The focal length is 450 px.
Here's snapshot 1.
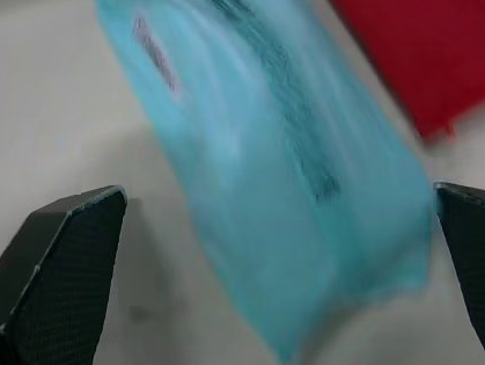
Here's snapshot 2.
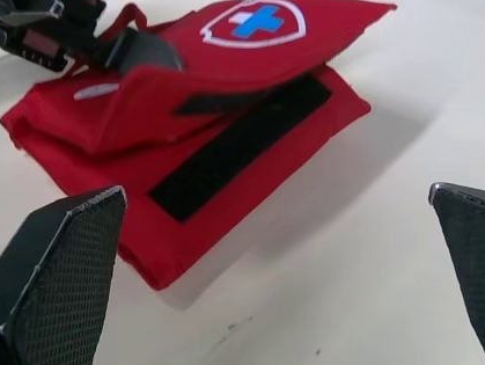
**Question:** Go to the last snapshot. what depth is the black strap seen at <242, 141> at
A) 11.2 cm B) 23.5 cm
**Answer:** B

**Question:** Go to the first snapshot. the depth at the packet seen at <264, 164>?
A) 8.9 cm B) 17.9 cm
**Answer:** A

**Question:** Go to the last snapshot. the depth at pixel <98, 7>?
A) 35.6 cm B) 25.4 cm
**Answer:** B

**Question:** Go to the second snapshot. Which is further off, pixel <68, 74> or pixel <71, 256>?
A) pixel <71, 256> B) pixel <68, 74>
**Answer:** B

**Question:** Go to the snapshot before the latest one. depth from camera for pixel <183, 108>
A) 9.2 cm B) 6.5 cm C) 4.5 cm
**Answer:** A

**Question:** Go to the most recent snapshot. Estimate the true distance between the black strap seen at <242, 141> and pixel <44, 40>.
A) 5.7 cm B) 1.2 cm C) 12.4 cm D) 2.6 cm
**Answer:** C

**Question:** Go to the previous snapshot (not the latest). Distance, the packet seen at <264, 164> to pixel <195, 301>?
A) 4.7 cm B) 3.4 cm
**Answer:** B

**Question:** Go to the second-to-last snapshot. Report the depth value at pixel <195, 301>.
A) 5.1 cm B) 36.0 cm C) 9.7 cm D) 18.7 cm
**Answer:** C

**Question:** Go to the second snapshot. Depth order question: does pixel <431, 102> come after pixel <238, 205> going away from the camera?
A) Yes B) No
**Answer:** A

